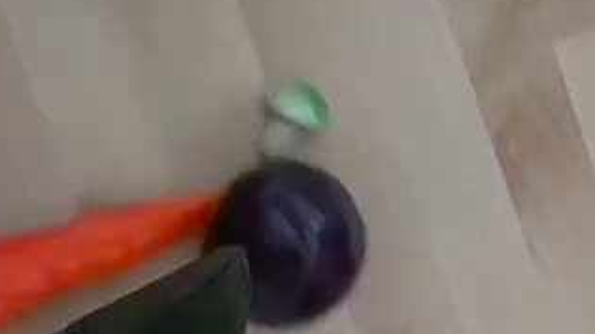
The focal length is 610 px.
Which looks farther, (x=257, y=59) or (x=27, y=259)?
(x=257, y=59)

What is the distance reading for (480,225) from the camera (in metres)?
0.290

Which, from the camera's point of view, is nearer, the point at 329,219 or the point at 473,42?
the point at 329,219

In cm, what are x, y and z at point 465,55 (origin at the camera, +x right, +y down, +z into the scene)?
(8.3, -5.5, 29.4)

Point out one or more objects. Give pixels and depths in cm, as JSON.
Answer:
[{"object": "purple ball", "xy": [291, 236], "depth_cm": 23.5}]

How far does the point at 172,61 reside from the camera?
286 millimetres

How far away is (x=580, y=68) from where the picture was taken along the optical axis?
0.297 meters

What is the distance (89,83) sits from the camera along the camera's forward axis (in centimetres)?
28.4

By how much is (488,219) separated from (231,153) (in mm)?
127

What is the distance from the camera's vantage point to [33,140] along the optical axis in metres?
0.282

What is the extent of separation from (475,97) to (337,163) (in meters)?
0.076

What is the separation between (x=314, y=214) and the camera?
0.238 m

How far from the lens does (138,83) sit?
0.935ft

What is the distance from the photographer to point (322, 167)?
0.287 meters

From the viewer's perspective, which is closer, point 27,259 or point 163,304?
point 163,304

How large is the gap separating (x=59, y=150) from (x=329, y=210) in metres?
0.123

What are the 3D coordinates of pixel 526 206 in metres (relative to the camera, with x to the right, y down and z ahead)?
(0.114, 0.020, 0.292)

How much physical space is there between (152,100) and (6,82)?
0.193 feet
